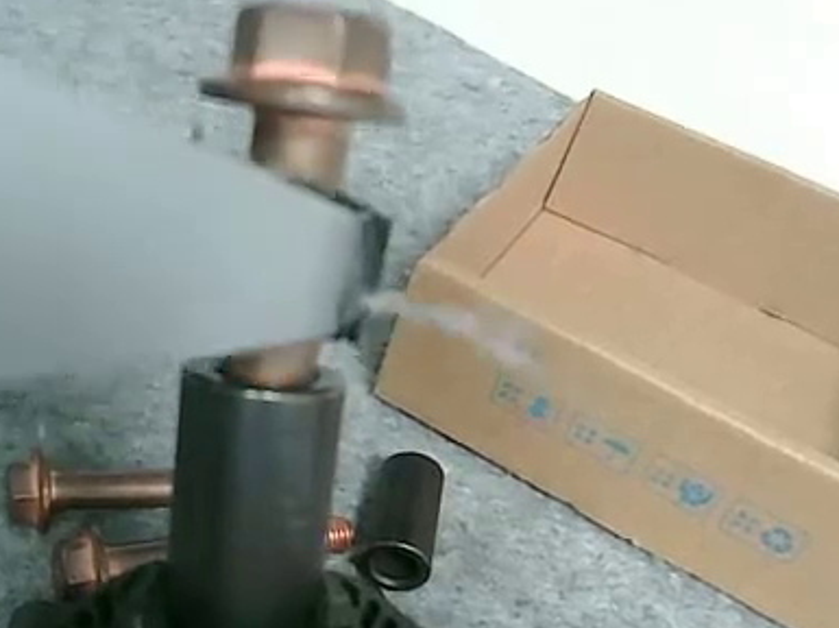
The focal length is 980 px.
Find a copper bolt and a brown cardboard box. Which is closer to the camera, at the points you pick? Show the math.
Copper bolt: at (40, 489), depth ≈ 23.2 cm
Brown cardboard box: at (737, 384), depth ≈ 32.6 cm
Comparison: 23.2 < 32.6
Closer to the camera: copper bolt
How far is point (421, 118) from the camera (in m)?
0.423
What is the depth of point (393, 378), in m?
0.279
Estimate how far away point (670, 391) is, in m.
0.234
